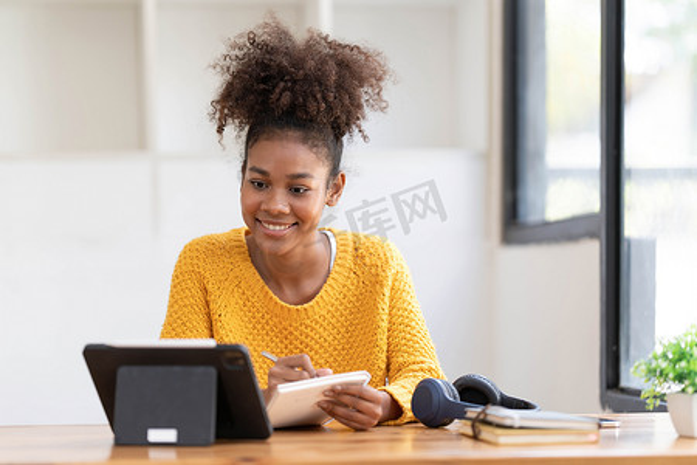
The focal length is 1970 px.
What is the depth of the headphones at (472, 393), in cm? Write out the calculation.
Opposite edges: (418, 421), (526, 400)
Physical size ≈ 14.8 cm
Apparent size = sqrt((526 - 418)^2 + (421 - 400)^2) = 110 px
Depth = focal length * physical size / apparent size = 1970 * 14.8 / 110 = 265.1 cm
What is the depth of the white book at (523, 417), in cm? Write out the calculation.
Opposite edges: (466, 413), (599, 426)
Physical size ≈ 16.7 cm
Apparent size = sqrt((599 - 466)^2 + (426 - 413)^2) = 134 px
Depth = focal length * physical size / apparent size = 1970 * 16.7 / 134 = 245.5 cm
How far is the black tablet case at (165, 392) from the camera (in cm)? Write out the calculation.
Opposite edges: (97, 395), (260, 390)
Physical size ≈ 20.2 cm
Apparent size = sqrt((260 - 97)^2 + (395 - 390)^2) = 163 px
Depth = focal length * physical size / apparent size = 1970 * 20.2 / 163 = 244.1 cm
